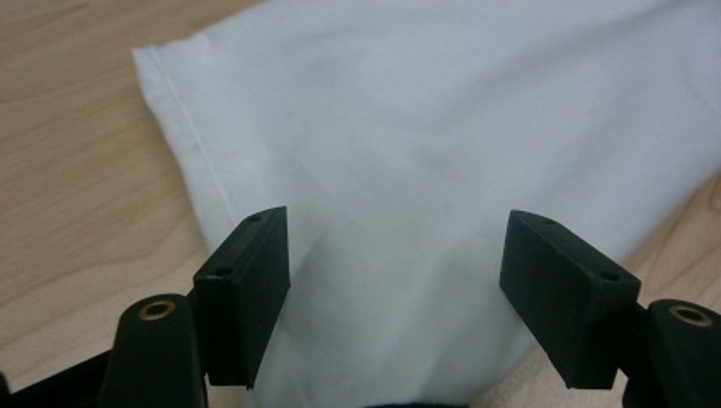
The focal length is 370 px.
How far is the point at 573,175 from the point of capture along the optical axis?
0.120 m

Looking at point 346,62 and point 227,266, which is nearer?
point 227,266

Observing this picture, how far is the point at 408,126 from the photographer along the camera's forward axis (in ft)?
0.436

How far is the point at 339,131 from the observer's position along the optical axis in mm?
131

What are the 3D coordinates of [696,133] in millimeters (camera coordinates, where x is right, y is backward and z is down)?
(121, -132, -26)

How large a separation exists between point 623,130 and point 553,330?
0.308 feet

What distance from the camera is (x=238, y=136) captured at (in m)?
0.132

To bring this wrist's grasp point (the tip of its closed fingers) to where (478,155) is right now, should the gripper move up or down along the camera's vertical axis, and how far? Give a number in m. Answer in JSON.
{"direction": "up", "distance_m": 0.024}

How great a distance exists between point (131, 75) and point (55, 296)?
105 mm

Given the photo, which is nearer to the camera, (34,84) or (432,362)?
(432,362)

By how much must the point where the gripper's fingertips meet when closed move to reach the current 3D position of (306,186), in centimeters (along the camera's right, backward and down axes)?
(-2.7, -0.4, -1.3)

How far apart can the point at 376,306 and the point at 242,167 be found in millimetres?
64

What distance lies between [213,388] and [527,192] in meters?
0.104

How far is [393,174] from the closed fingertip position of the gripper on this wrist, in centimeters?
1.8

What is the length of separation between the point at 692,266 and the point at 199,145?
17.6cm

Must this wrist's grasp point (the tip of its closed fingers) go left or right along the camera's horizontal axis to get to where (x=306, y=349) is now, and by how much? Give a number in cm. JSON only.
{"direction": "left", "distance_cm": 2.3}

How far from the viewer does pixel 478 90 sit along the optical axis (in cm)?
14.7

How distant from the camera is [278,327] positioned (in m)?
0.093

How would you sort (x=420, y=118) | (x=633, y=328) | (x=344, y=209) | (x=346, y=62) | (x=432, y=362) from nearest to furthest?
(x=633, y=328), (x=432, y=362), (x=344, y=209), (x=420, y=118), (x=346, y=62)

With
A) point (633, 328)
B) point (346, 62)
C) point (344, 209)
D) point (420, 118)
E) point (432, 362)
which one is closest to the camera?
point (633, 328)

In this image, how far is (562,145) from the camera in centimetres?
12.8

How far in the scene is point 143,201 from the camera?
5.38 inches

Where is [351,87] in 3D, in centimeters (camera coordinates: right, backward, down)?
(-0.4, -14.6, -4.6)

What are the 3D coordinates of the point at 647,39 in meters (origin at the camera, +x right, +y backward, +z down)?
(0.128, -0.163, -0.073)

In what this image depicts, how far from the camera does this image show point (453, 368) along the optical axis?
3.51 inches

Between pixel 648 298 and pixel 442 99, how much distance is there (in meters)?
0.098

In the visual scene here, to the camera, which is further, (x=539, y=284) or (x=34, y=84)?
(x=34, y=84)
